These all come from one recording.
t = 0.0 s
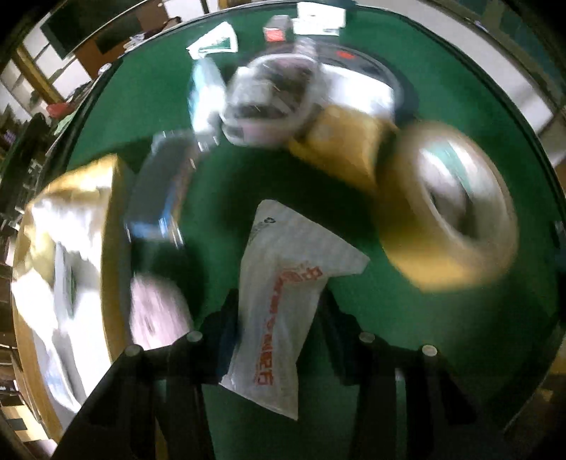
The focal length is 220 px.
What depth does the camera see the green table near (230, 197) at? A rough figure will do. 6in
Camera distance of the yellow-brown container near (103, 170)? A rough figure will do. 6in
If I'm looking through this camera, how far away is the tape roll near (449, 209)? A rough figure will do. 5in
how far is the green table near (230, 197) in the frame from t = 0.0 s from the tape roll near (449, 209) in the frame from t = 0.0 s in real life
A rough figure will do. 7in
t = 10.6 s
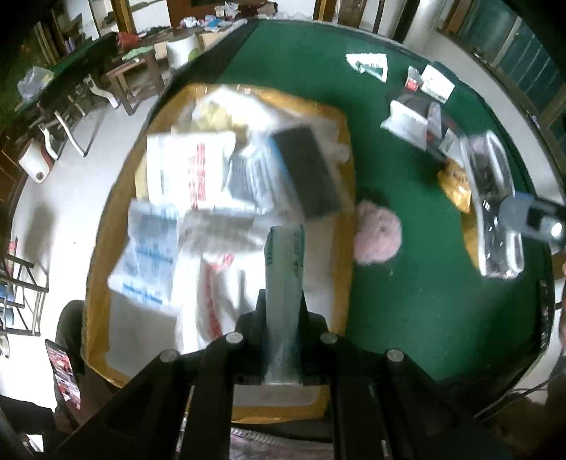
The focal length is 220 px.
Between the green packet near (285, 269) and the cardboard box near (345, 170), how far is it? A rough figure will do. 5in
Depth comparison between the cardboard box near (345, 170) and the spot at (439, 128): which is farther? The spot at (439, 128)
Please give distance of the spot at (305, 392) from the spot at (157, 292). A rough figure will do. 6in
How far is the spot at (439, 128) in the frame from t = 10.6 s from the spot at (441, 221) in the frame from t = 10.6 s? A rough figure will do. 8in
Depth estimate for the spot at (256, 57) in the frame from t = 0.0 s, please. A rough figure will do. 9in
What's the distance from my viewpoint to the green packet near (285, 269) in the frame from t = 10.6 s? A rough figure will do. 4in
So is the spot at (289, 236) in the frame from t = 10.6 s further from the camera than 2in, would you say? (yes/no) Yes
